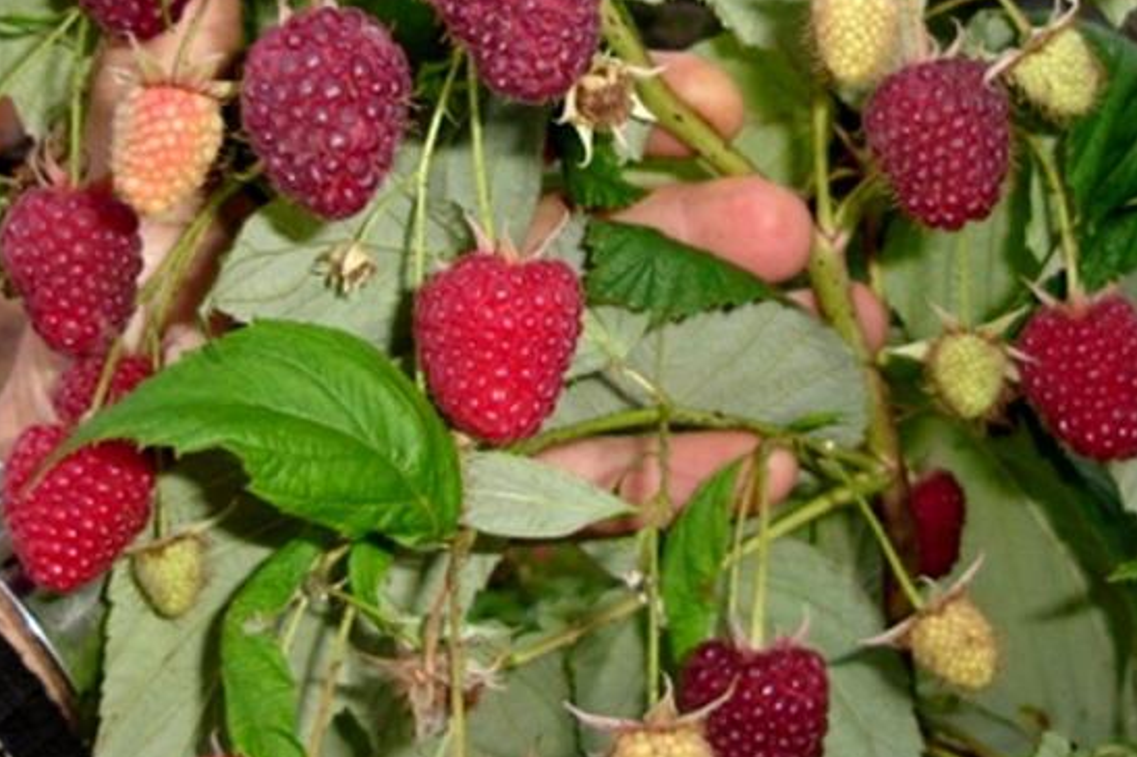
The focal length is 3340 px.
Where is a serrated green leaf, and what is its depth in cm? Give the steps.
Position in the image: (303, 428)
Opposite edges: (133, 390), (457, 478)
Size in pixels = √((457 - 133)² + (478 - 390)²) = 336 px
True size ≈ 5.1 cm
Distance = focal length · true size / size in pixels = 3340 · 5.1 / 336 = 50.7 cm
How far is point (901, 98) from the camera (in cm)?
54.7
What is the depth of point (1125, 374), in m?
0.59
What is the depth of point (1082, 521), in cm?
69.7
